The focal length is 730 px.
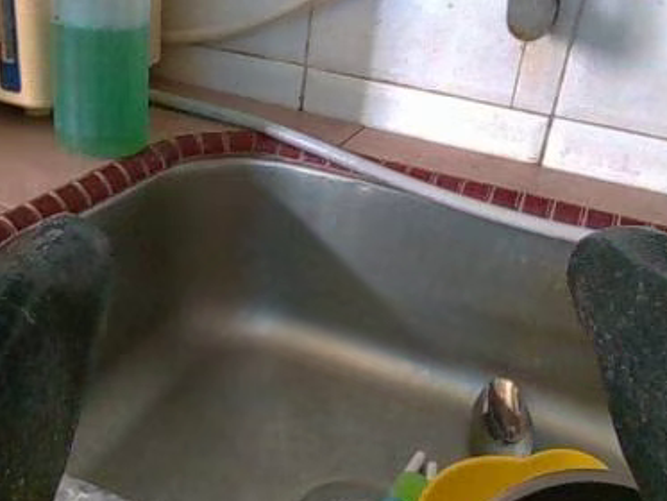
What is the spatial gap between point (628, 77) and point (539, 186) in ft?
0.309

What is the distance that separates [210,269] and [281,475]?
15.1 centimetres

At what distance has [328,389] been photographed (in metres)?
0.516

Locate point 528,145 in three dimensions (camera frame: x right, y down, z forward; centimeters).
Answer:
(14.0, -7.6, 53.0)

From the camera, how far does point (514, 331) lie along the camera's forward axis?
0.488m

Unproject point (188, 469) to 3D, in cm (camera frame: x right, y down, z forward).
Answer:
(-8.9, 13.3, 44.3)

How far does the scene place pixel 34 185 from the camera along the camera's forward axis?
399 millimetres

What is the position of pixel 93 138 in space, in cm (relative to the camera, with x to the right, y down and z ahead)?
(-14.9, -6.9, 43.6)

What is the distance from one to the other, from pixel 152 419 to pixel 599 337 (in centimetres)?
40.8

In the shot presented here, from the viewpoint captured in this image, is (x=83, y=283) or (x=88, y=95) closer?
(x=83, y=283)

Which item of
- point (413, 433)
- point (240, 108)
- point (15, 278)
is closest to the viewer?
point (15, 278)

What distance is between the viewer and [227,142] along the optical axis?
0.508 metres

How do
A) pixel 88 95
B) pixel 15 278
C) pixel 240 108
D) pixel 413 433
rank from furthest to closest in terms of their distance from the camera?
pixel 240 108 → pixel 413 433 → pixel 88 95 → pixel 15 278

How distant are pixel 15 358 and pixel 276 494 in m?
0.394

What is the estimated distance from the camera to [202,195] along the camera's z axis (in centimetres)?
49.6

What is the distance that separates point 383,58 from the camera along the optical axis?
1.776 feet

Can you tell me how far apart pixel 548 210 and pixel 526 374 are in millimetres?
112

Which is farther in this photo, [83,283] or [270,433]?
[270,433]

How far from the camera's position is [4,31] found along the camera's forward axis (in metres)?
0.432

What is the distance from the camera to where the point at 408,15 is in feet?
1.715

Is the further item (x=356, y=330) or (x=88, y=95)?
(x=356, y=330)

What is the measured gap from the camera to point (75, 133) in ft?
1.426

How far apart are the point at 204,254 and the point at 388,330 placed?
14.1cm
